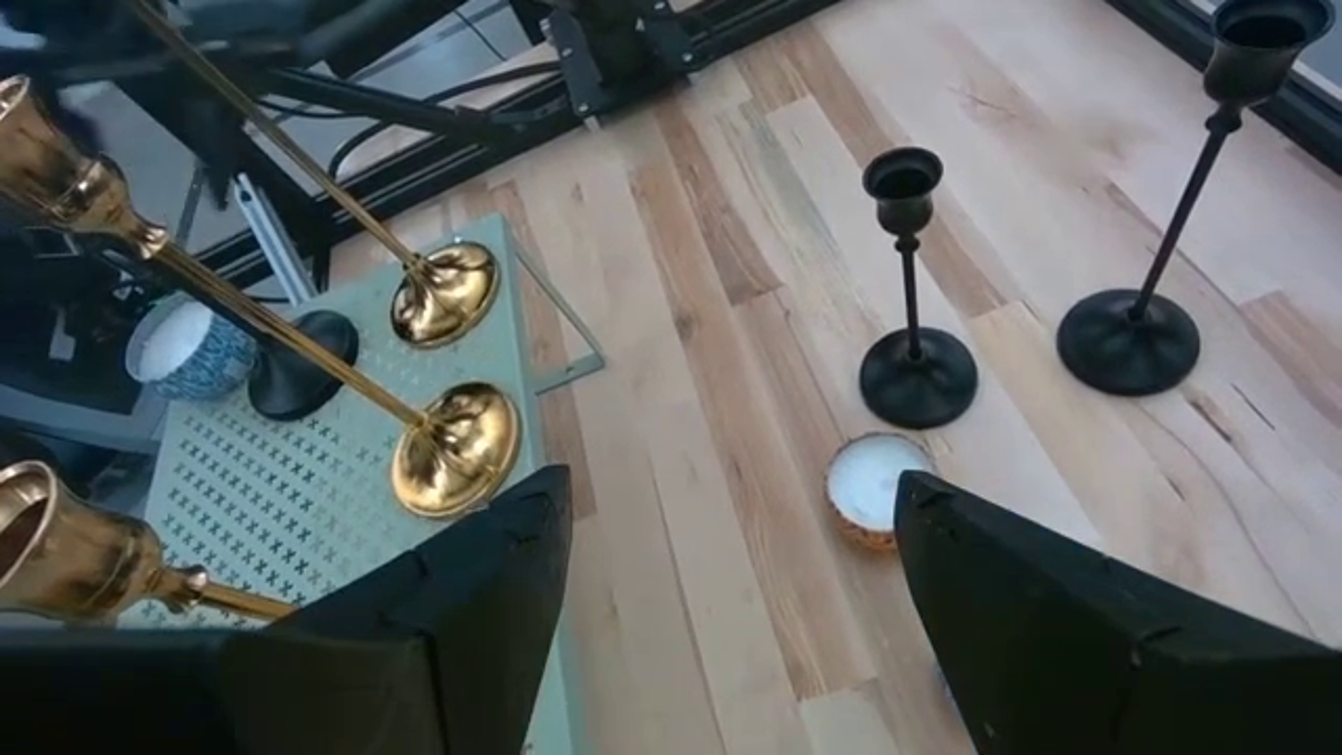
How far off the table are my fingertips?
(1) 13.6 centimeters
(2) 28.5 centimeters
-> (2)
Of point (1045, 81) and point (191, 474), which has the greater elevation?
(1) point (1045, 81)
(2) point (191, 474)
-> (2)
